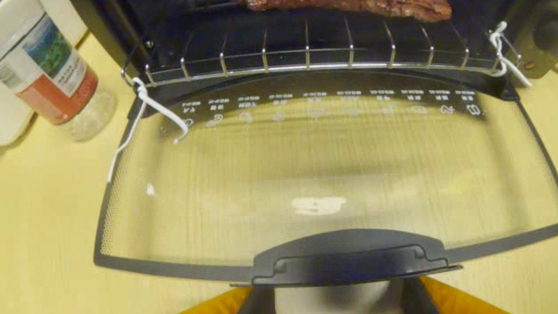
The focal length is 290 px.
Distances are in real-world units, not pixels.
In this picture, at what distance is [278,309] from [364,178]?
10.3cm

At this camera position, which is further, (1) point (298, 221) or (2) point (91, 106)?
(2) point (91, 106)

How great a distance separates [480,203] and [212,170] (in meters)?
0.177

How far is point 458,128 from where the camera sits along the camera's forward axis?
0.569 ft

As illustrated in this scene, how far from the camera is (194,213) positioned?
17.4cm

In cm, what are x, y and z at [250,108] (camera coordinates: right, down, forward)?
(-2.1, -4.0, 20.4)

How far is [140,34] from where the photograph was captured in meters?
0.158

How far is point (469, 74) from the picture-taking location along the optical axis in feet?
0.513

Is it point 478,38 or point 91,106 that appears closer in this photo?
point 478,38

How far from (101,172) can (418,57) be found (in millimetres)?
250

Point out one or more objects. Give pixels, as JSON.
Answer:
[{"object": "water bottle", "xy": [29, 59]}]

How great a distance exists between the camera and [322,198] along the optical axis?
0.166 m

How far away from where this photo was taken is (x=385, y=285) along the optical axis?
13.8 centimetres

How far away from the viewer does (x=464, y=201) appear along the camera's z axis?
0.492ft

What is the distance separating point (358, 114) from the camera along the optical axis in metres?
0.189

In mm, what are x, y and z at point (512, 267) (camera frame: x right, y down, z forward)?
(147, 83, 124)

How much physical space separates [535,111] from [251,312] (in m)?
0.273
